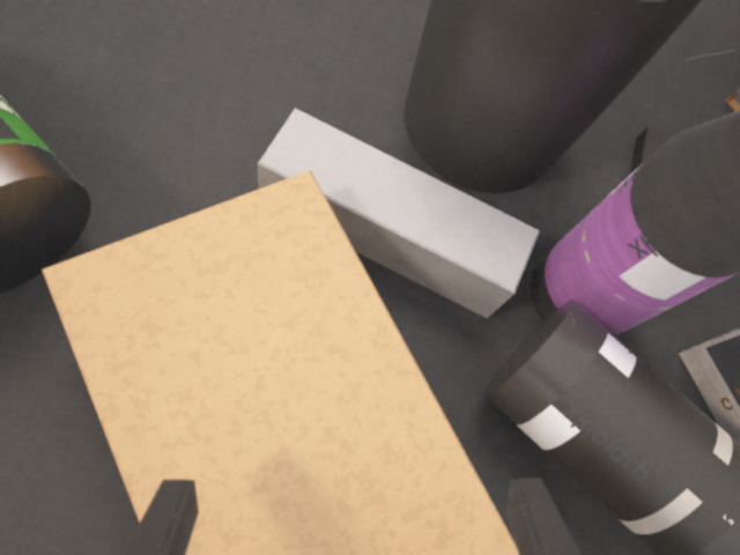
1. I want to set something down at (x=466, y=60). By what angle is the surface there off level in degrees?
Roughly 88°
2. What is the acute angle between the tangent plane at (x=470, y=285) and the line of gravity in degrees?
Roughly 0°
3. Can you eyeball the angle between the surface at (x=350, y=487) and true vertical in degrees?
Roughly 90°
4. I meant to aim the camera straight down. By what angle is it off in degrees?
Roughly 23°
